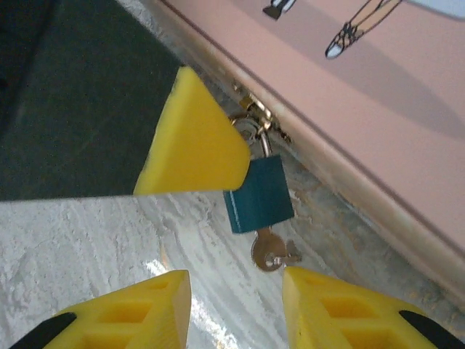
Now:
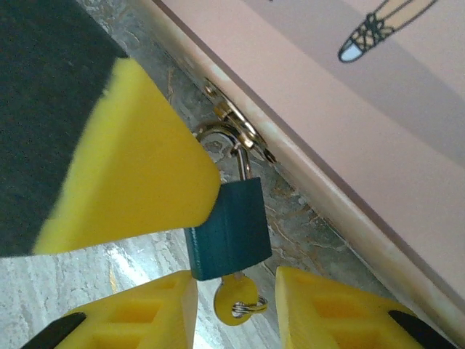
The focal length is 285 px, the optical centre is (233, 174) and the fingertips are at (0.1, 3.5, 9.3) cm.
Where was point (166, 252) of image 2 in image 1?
[208, 229]
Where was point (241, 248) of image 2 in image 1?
[269, 207]
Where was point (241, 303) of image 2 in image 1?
[273, 254]
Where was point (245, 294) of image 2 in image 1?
[277, 247]
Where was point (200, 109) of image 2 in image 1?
[229, 105]
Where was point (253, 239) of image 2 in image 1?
[278, 201]
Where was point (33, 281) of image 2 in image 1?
[98, 262]
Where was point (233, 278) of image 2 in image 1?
[266, 232]
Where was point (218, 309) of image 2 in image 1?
[256, 258]
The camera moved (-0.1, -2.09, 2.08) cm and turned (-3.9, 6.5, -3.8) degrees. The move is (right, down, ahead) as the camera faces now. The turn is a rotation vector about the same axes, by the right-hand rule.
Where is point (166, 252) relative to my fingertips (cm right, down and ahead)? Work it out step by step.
Match in image 1: (208, 229)
Lens distortion: small
With the camera's turn undone = (208, 229) rotated by (3.9, -6.5, 3.8) degrees = (172, 207)
Parallax in y = 207 − 252 = -45 px
Pixels from centre = 207 − 174 = 33 px
Depth = (focal length × move down − pixels from centre × move ahead) / parallax = (285 × (-2.09) − 33 × 2.08) / (-45) = (-595.65 − 68.64) / (-45) = -664.29 / (-45) = 14.8 cm
Right of the camera = (x − centre x) × depth / focal length = (166 − 233) × 14.8 / 285 = -3.5 cm
Down from the camera = (y − centre y) × depth / focal length = (252 − 174) × 14.8 / 285 = 4.1 cm
From the fingertips = (right, down, depth) − fingertips = (-3.5, 4.1, 14.8) − (0.1, 3.5, 9.3) = (-3.6, 0.6, 5.5) cm
Between the fingers? no
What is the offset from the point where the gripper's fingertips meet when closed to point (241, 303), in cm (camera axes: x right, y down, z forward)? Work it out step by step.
Match in image 1: (273, 254)
Lens distortion: small
With the camera's turn undone = (273, 254) rotated by (3.9, -6.5, 3.8) degrees = (235, 234)
Parallax in y = 234 − 303 = -69 px
Pixels from centre = 234 − 174 = 60 px
Depth = (focal length × move down − pixels from centre × move ahead) / parallax = (285 × (-2.09) − 60 × 2.08) / (-69) = (-595.65 − 124.8) / (-69) = -720.45 / (-69) = 10.4 cm
Right of the camera = (x − centre x) × depth / focal length = (241 − 233) × 10.4 / 285 = 0.3 cm
Down from the camera = (y − centre y) × depth / focal length = (303 − 174) × 10.4 / 285 = 4.7 cm
From the fingertips = (right, down, depth) − fingertips = (0.3, 4.7, 10.4) − (0.1, 3.5, 9.3) = (0.2, 1.2, 1.1) cm
Between the fingers? maybe
